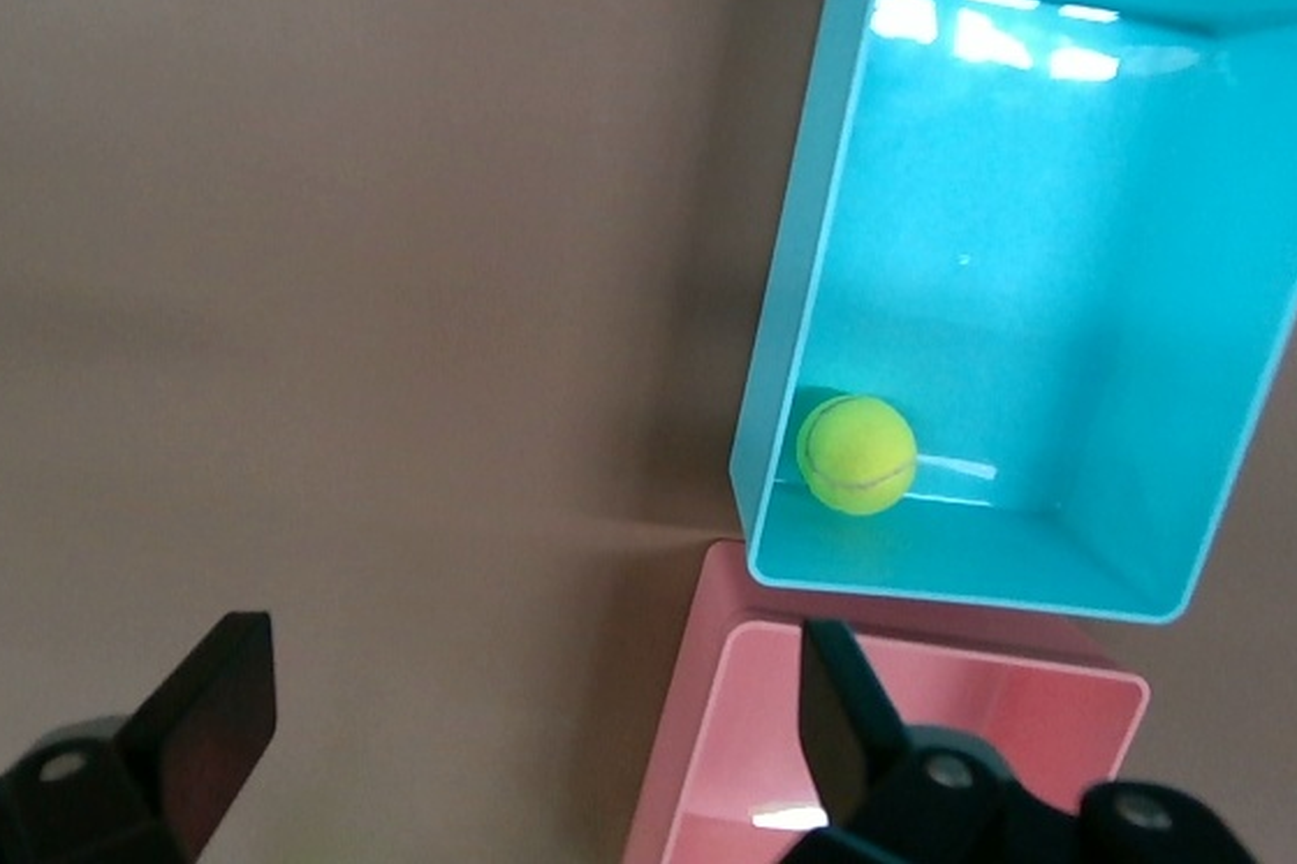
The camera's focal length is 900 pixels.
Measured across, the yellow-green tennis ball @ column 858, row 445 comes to 6.5 centimetres.
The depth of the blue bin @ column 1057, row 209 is 51.8 centimetres.
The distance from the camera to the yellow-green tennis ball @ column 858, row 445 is 49.5 centimetres.
